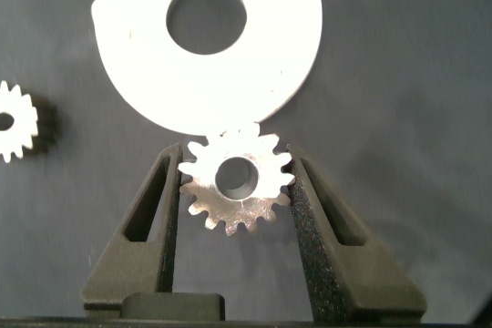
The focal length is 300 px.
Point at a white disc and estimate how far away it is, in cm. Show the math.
Pixel: (199, 92)
Endpoints: (106, 67), (310, 67)
Apparent size = 310 − 106 = 204 px
True size ≈ 12.5 cm
Distance = focal length × true size ÷ apparent size = 300 × 12.5 ÷ 204 = 18.4 cm
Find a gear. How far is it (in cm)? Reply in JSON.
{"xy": [2, 118], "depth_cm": 17.7}
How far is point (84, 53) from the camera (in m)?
0.191
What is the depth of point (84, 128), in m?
0.192
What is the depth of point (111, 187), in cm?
19.2
